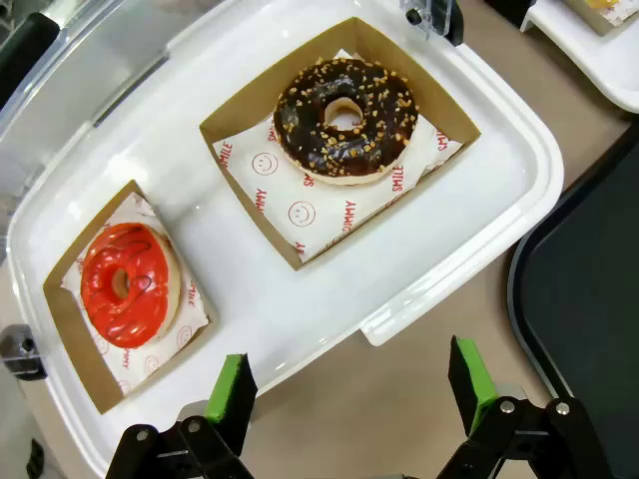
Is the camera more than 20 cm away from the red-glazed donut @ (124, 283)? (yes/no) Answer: yes
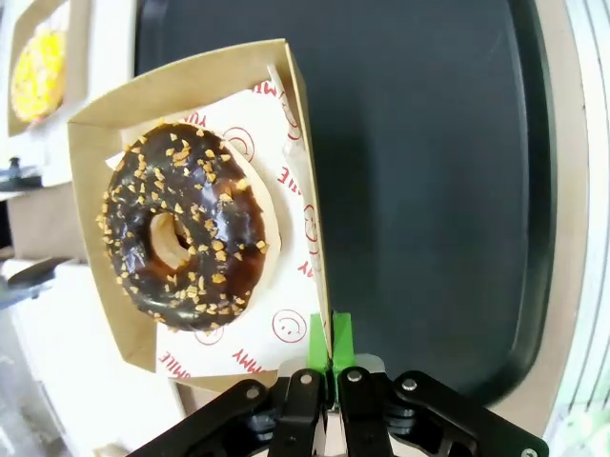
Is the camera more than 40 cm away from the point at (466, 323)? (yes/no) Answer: no
